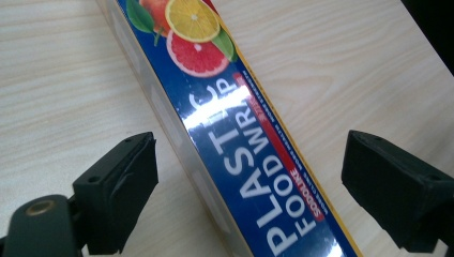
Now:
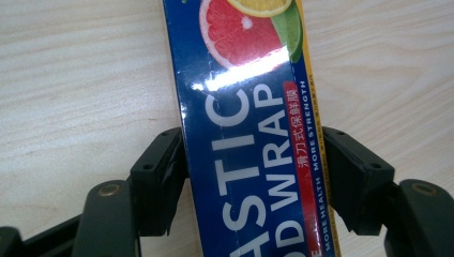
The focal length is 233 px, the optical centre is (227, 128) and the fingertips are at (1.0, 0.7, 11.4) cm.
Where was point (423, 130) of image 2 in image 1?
[346, 119]
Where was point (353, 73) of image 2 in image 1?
[283, 83]
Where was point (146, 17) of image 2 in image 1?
[117, 59]
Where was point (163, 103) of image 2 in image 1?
[137, 119]
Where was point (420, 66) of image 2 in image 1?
[331, 75]
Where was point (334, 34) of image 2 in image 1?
[263, 58]
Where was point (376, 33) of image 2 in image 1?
[293, 55]
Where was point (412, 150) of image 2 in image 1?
[342, 135]
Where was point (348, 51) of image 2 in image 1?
[276, 69]
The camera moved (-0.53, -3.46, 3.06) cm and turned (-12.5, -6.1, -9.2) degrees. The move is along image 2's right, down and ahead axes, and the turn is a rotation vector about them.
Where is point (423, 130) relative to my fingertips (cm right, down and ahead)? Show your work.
Match in image 1: (346, 119)
Lens distortion: small
With the camera's turn undone = (346, 119) rotated by (12.5, 6.1, 9.2) degrees = (387, 88)
Shift in y = 88 - 130 = -42 px
Pixels from centre = 88 - 128 = -40 px
Depth = (focal length × move down - pixels from centre × move ahead) / shift = (233 × (-3.46) - (-40) × 3.06) / (-42) = (-806.18 - (-122.4)) / (-42) = -683.78 / (-42) = 16.3 cm
Right of the camera ≈ 13.9 cm
Down from the camera ≈ 0.1 cm
From the fingertips = (right, down, depth) - fingertips = (13.9, 0.1, 16.3) - (1.0, 0.7, 11.4) = (12.9, -0.6, 4.9) cm
Is that point where the fingertips would close? no
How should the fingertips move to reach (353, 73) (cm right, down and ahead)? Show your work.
Match in image 1: (283, 83)
Lens distortion: small
With the camera's turn undone = (283, 83) rotated by (12.5, 6.1, 9.2) degrees = (326, 38)
Shift in y = 38 - 73 = -35 px
Pixels from centre = 38 - 128 = -90 px
Depth = (focal length × move down - pixels from centre × move ahead) / shift = (233 × (-3.46) - (-90) × 3.06) / (-35) = (-806.18 - (-275.4)) / (-35) = -530.78 / (-35) = 15.2 cm
Right of the camera = (x - centre x) × depth / focal length = (353 - 227) × 15.2 / 233 = 8.2 cm
Down from the camera = (y - centre y) × depth / focal length = (73 - 128) × 15.2 / 233 = -3.6 cm
From the fingertips = (right, down, depth) - fingertips = (8.2, -3.6, 15.2) - (1.0, 0.7, 11.4) = (7.2, -4.3, 3.8) cm
Is that point where the fingertips would close? no
